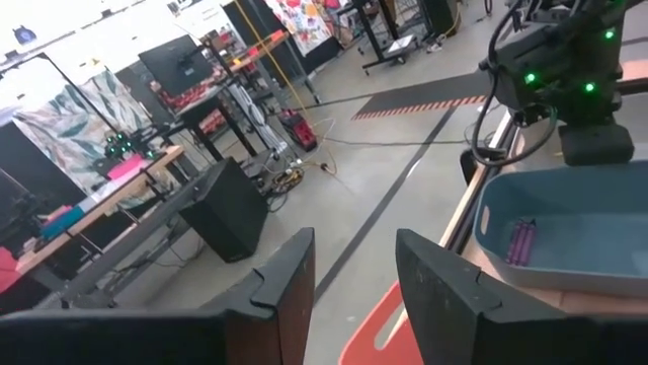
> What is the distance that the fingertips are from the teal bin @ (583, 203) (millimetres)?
449 mm
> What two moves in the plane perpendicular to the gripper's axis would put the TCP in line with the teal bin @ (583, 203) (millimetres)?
right by 322 mm; down by 110 mm
